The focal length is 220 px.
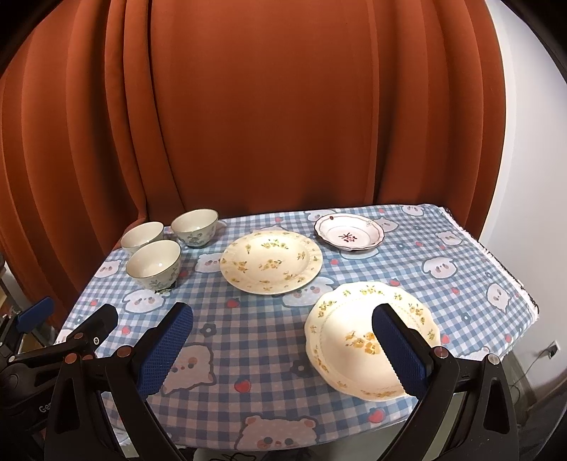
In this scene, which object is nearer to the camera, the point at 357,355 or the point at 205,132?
the point at 357,355

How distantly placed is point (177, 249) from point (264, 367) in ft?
0.940

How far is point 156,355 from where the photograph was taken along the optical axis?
0.225 feet

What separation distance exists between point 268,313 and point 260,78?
0.543m

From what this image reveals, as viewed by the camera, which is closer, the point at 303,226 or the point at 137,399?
the point at 137,399

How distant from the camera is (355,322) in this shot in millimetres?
323

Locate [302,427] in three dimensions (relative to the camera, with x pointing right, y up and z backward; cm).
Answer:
(2.5, -22.7, -19.7)

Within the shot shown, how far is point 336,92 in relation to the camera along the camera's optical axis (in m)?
0.469

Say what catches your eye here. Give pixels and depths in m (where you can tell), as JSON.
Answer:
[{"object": "plain white wall", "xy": [521, 177]}, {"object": "socket", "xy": [550, 343]}, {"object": "blue-and-white checked cloth", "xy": [461, 255], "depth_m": 0.457}, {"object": "rust-orange curtain", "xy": [269, 106], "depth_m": 0.485}]

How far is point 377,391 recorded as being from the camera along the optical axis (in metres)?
0.210

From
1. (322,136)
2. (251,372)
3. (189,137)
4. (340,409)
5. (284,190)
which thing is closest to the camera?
(340,409)

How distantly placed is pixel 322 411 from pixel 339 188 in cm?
59.4

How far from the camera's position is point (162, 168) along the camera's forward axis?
20.37 inches

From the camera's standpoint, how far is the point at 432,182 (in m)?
0.666

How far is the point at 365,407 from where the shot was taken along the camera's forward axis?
0.210 m

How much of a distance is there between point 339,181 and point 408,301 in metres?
0.428

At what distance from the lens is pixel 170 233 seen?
1.972ft

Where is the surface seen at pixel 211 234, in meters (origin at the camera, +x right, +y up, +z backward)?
(-0.172, 0.021, -0.509)
